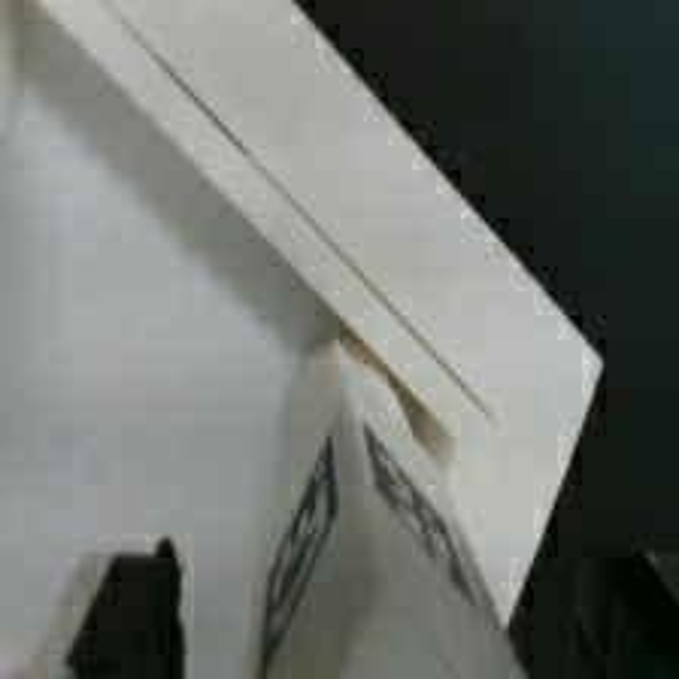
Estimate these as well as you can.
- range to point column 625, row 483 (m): 0.153
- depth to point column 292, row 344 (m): 0.136
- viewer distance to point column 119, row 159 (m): 0.127
